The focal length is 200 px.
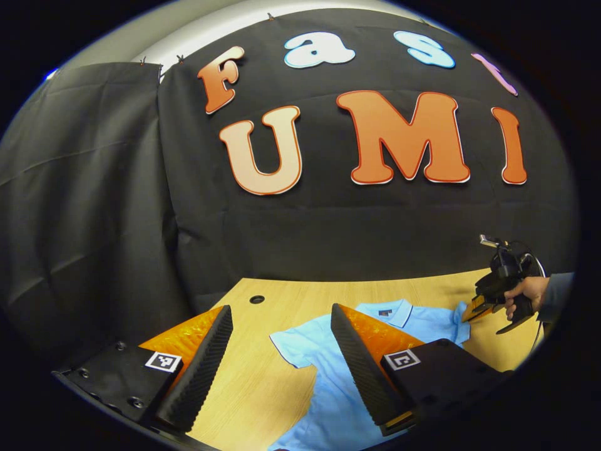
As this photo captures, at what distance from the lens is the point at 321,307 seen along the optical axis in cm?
56.3

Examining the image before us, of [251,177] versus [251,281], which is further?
[251,281]

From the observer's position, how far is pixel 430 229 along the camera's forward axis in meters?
0.503

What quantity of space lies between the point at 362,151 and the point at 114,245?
0.889m

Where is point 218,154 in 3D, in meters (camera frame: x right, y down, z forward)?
(-0.285, -0.290, 0.626)

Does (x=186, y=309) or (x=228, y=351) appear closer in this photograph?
(x=228, y=351)

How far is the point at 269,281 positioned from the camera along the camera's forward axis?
75.3 cm

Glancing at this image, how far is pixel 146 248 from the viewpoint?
1.946 ft

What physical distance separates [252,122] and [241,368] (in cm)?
79.3

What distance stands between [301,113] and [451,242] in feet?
2.066

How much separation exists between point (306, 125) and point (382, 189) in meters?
0.304

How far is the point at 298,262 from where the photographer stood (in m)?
0.682

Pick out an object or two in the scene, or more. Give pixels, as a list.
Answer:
- back wall [86,207]

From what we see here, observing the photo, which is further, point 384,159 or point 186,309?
point 186,309

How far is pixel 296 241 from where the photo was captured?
2.157ft

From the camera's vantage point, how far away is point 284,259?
691mm

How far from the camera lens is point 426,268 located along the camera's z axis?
1.793 feet

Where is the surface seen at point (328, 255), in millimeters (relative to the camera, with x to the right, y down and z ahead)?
(95, 113, 649)
